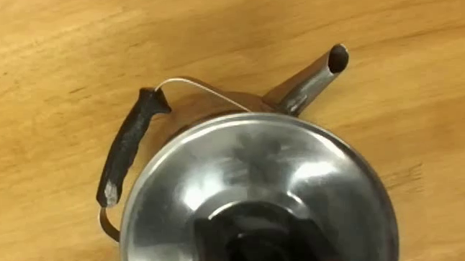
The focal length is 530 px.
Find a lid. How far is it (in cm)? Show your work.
Position in the image: (250, 157)
Opposite edges: (127, 201), (385, 191)
Apparent size = √((385 − 127)² + (201 − 191)²) = 258 px
True size ≈ 8.7 cm
Distance from the camera = focal length × true size ÷ apparent size = 530 × 8.7 ÷ 258 = 17.9 cm
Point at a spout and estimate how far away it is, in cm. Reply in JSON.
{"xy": [292, 95], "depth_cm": 29.9}
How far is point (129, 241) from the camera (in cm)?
18.8
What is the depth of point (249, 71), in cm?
34.7
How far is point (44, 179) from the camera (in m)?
0.377
